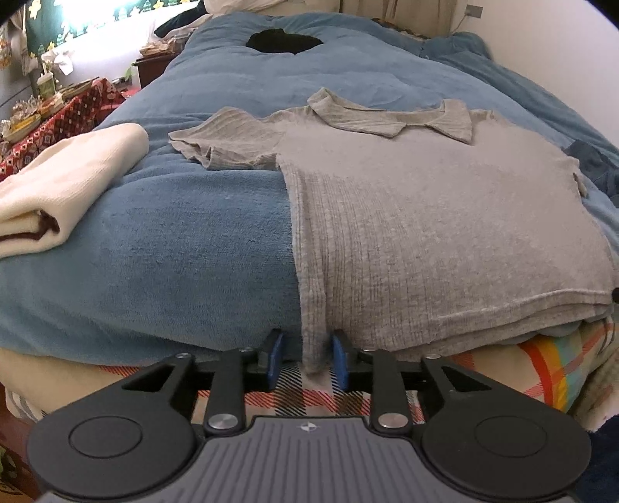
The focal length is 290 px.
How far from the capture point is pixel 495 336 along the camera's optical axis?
0.566 ft

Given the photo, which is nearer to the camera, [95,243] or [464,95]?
[95,243]

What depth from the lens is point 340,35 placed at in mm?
882

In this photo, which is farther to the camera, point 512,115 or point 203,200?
point 512,115

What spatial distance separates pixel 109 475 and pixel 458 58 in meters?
1.599

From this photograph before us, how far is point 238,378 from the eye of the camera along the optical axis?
0.079 metres

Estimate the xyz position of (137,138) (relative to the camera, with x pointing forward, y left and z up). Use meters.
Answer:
(0.234, 0.178, 0.135)

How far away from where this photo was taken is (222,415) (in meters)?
0.062

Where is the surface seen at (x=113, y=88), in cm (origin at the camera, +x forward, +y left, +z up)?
(95.4, 98.1, 89.6)

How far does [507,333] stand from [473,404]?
0.150 m

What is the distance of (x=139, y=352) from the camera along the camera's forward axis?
0.433 feet

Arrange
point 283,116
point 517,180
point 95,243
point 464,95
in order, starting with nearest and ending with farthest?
point 95,243 → point 517,180 → point 283,116 → point 464,95

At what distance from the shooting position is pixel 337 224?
0.585ft

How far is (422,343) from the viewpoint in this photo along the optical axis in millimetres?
163

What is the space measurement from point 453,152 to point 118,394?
1.190ft

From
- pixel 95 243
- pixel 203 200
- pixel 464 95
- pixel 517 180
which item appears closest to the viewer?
pixel 95 243

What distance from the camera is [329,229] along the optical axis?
0.572ft

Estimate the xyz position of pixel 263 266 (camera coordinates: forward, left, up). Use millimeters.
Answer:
(152, 26, 2)

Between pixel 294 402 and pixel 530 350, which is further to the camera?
pixel 530 350

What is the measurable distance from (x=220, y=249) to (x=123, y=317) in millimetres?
65

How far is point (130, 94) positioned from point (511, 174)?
192.5 centimetres

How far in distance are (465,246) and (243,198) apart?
0.159m

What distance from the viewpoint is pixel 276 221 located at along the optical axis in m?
0.171
